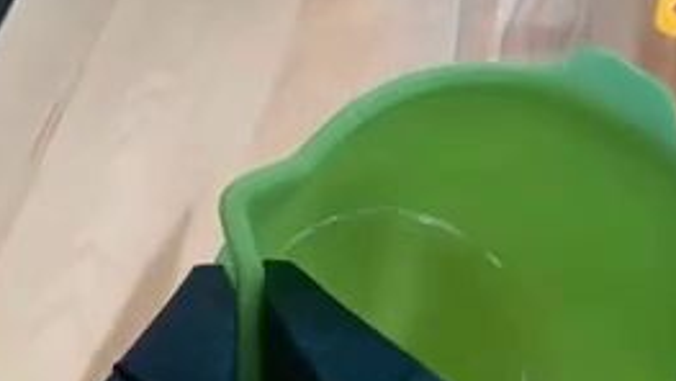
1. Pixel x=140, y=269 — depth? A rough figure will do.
338 mm
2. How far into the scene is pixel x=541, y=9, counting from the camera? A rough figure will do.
409 mm
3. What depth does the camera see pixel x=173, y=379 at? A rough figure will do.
72 mm
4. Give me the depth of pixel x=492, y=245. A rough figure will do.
150 mm
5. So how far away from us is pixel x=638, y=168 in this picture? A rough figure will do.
138 mm
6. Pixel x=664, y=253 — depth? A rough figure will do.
141 mm
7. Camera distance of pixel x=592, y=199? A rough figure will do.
143 mm
